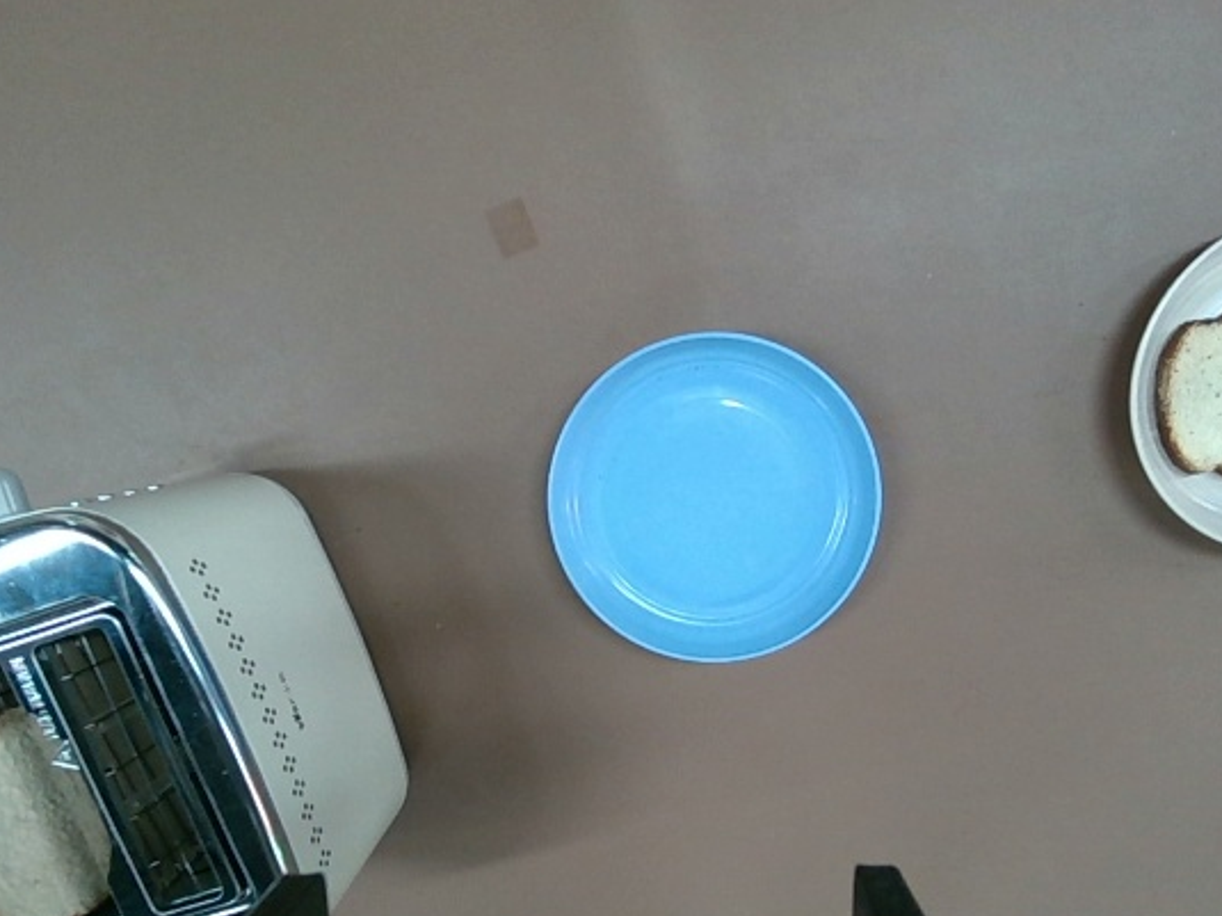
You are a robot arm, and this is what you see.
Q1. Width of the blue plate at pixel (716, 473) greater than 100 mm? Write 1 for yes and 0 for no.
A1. 1

